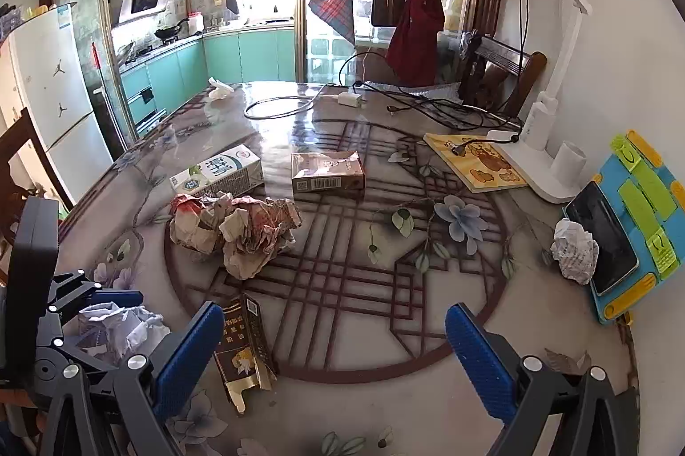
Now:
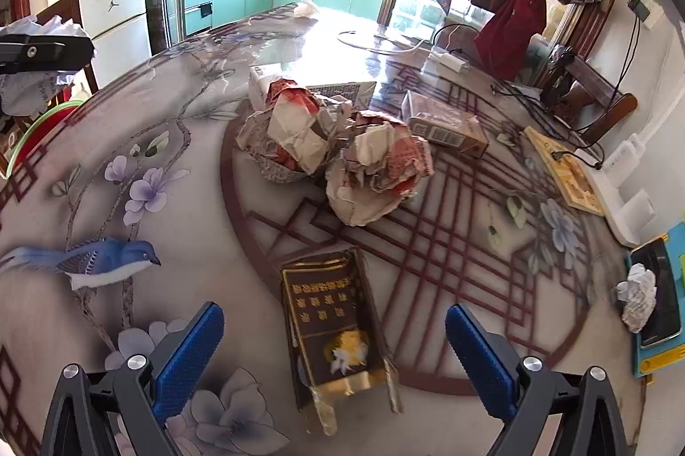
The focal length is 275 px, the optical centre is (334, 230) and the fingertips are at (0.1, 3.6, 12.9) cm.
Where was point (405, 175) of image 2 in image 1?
[262, 238]
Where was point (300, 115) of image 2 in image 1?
[191, 218]
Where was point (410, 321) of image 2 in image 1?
[297, 335]
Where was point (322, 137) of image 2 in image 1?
[207, 229]
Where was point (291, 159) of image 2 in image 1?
[194, 248]
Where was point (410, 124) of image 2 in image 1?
[293, 183]
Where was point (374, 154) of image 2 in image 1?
[233, 233]
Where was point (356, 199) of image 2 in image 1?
[245, 261]
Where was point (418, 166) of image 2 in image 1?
[268, 230]
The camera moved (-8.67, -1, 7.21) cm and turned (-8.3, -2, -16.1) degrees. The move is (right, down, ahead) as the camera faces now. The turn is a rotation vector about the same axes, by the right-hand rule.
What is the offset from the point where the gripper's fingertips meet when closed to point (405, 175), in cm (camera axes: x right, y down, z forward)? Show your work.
Same point in image 1: (262, 238)
Lens distortion: small
Corrected for the turn = (262, 238) rotated by (8.3, 2, 16.1) degrees = (277, 180)
Parallax in x = 277 − 405 = -128 px
Pixels from centre = 277 − 334 = -57 px
Depth = (focal length × move right − pixels from centre × move ahead) ÷ parallax = (275 × (-8.67) − (-57) × 7.21) ÷ (-128) = (-2384.25 − (-410.97)) ÷ (-128) = -1973.28 ÷ (-128) = 15.4 cm
Right of the camera ≈ 4.1 cm
Down from the camera ≈ -3.2 cm
Offset = (right, down, depth) − fingertips = (4.1, -3.2, 15.4) − (0.1, 3.6, 12.9) = (4.0, -6.8, 2.5) cm
Between the fingers? no
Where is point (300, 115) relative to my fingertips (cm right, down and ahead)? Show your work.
Same point in image 1: (191, 218)
Lens distortion: too large to triangulate
Depth by eye ≈ 14.2 cm
Right of the camera ≈ -1.9 cm
Down from the camera ≈ -6.4 cm
Offset = (right, down, depth) − fingertips = (-1.9, -6.4, 14.2) − (0.1, 3.6, 12.9) = (-2.0, -10.0, 1.3) cm
Between the fingers? no
